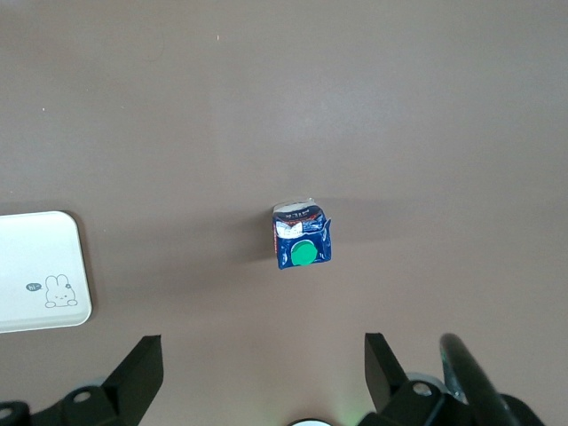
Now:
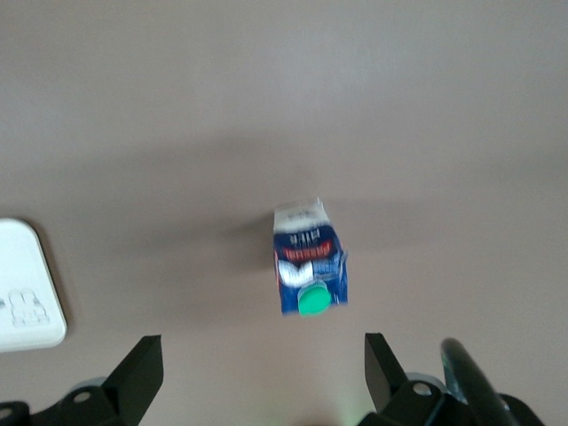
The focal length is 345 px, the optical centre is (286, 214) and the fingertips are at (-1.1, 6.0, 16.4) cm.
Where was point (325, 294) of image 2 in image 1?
[311, 247]
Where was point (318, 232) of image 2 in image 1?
[307, 210]
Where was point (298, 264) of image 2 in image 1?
[291, 225]
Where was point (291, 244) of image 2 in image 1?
[286, 217]
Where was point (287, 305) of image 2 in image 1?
[283, 258]
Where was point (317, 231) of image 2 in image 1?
[307, 210]
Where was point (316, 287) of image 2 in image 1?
[305, 243]
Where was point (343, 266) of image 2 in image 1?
[326, 229]
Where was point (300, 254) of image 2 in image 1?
[292, 221]
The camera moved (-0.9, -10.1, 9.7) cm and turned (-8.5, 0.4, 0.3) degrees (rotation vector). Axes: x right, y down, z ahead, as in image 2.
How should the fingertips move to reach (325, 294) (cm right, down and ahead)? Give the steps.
In image 1: (311, 247)
Lens distortion: small
Without the rotation = (311, 247) rotated by (8.5, -0.4, -0.3) degrees = (309, 196)
Disparity in y = 196 - 294 = -98 px
Pixels from centre = 196 - 214 = -18 px
Depth = (focal length * move down - pixels from centre * move ahead) / disparity = (345 * (-10.1) - (-18) * 9.7) / (-98) = (-3484.5 - (-174.6)) / (-98) = -3309.9 / (-98) = 33.8 cm
Right of the camera = (x - centre x) * depth / focal length = (325 - 286) * 33.8 / 345 = 3.8 cm
Down from the camera = (y - centre y) * depth / focal length = (294 - 214) * 33.8 / 345 = 7.8 cm
Offset = (right, down, depth) - fingertips = (3.8, 7.8, 33.8) - (-1.1, 6.0, 16.4) = (4.9, 1.8, 17.4) cm
Between the fingers? no
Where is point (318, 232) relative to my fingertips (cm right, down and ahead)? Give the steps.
In image 1: (307, 210)
Lens distortion: small
Without the rotation = (307, 210) rotated by (8.5, -0.4, -0.3) degrees = (305, 158)
Disparity in y = 158 - 232 = -74 px
Pixels from centre = 158 - 214 = -56 px
Depth = (focal length * move down - pixels from centre * move ahead) / disparity = (345 * (-10.1) - (-56) * 9.7) / (-74) = (-3484.5 - (-543.2)) / (-74) = -2941.3 / (-74) = 39.7 cm
Right of the camera = (x - centre x) * depth / focal length = (318 - 286) * 39.7 / 345 = 3.7 cm
Down from the camera = (y - centre y) * depth / focal length = (232 - 214) * 39.7 / 345 = 2.1 cm
Offset = (right, down, depth) - fingertips = (3.7, 2.1, 39.7) - (-1.1, 6.0, 16.4) = (4.8, -3.9, 23.3) cm
Between the fingers? no
